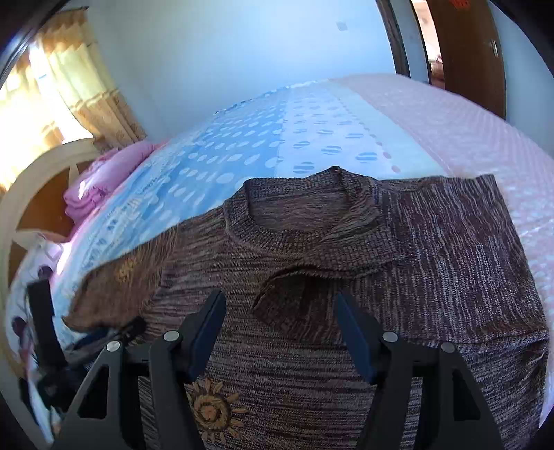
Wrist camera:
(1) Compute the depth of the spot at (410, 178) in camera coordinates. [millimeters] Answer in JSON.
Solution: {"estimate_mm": 197}
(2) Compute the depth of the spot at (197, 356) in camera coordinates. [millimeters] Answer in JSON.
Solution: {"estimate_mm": 65}
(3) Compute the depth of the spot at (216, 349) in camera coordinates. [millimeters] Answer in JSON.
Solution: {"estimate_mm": 140}
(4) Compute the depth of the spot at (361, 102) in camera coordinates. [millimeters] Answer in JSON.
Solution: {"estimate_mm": 425}
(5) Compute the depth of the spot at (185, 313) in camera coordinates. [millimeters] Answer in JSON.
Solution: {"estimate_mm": 172}
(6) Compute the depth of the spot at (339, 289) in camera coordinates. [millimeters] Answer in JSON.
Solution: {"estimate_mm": 144}
